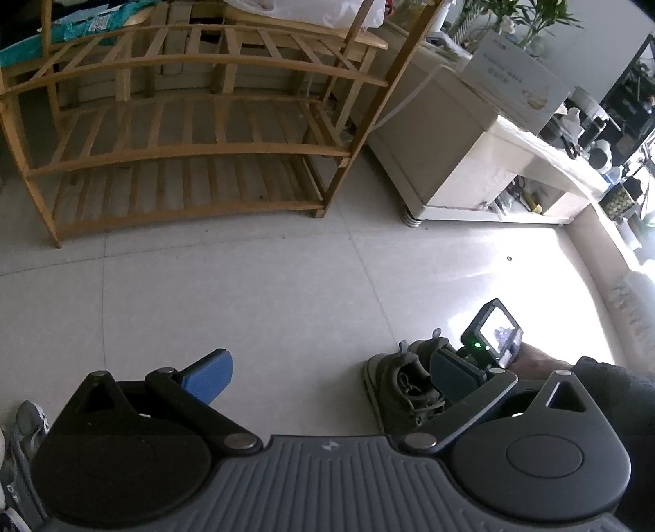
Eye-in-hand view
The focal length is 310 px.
### distance camera the beige cabinet near <434, 152>
74.1 centimetres

### In this image, is the slatted bamboo shoe rack near <184, 123> over 90 centimetres away from the camera? Return a boolean.
False

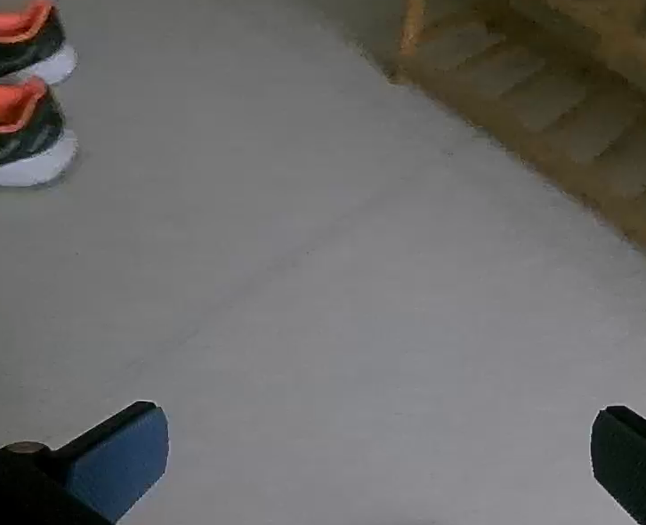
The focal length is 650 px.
### distance camera the point at <146, 294>
62.3 centimetres

### In this image, is the point at <203, 464> over 100 centimetres away from the camera? Return a boolean.
False

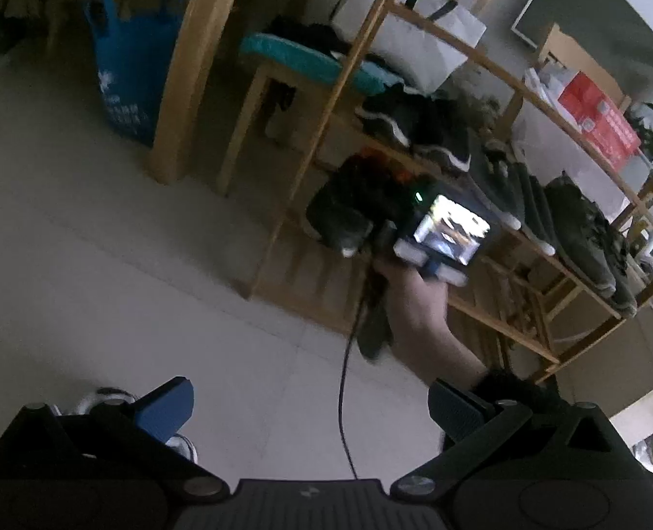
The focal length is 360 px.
### distance camera the blue bag near <127, 71>
76.0 centimetres

### In this image, is the point at <188, 147> over 210 centimetres away from the camera? Return a boolean.
False

